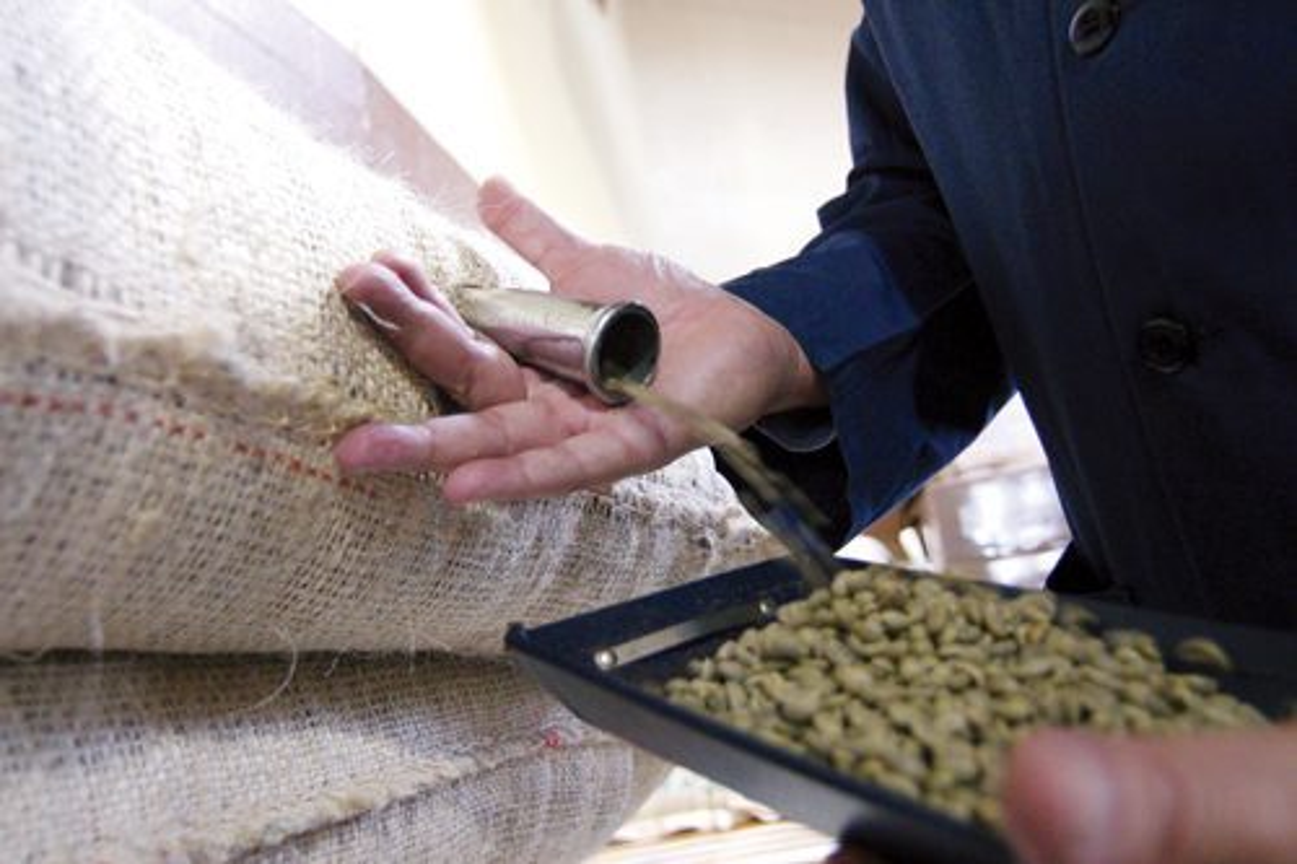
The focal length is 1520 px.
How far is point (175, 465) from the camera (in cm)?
47.8
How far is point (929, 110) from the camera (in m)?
0.739
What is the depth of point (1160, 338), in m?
0.626
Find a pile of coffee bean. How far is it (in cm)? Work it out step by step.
Pixel: (942, 681)
Edges: (673, 681), (1264, 717)
Size in pixels = sqrt((1264 - 673)**2 + (717 - 681)**2) = 592 px
True size ~ 20.0 cm
Depth = focal length * true size / size in pixels = 1520 * 20.0 / 592 = 51.4 cm
